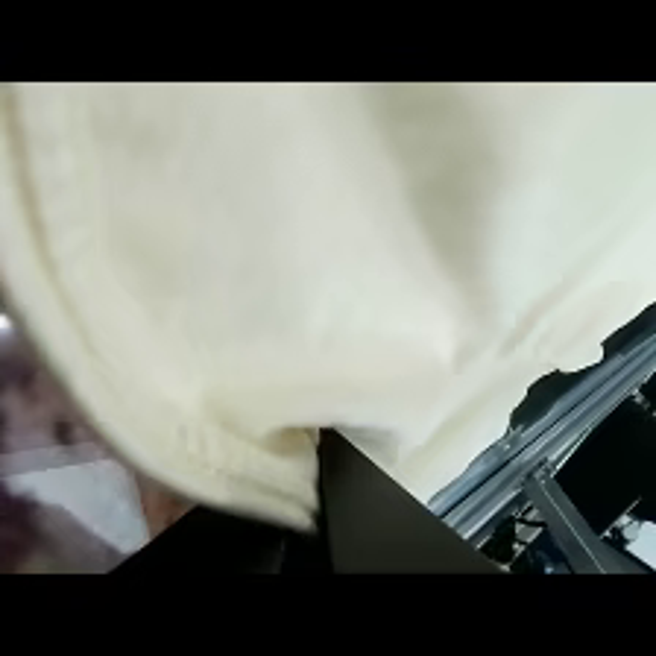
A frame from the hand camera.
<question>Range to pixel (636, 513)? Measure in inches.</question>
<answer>The camera is 25.8 in from pixel (636, 513).</answer>
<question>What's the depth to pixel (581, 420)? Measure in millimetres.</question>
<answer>It's roughly 595 mm from the lens.</answer>
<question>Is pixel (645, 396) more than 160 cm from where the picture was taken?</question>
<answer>no</answer>
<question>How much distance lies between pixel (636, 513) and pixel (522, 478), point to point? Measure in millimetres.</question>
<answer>About 164 mm.</answer>
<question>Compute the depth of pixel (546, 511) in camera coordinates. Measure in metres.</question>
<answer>I'd estimate 0.568 m.</answer>
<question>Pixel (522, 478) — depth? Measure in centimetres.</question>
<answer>It's about 57.3 cm away.</answer>
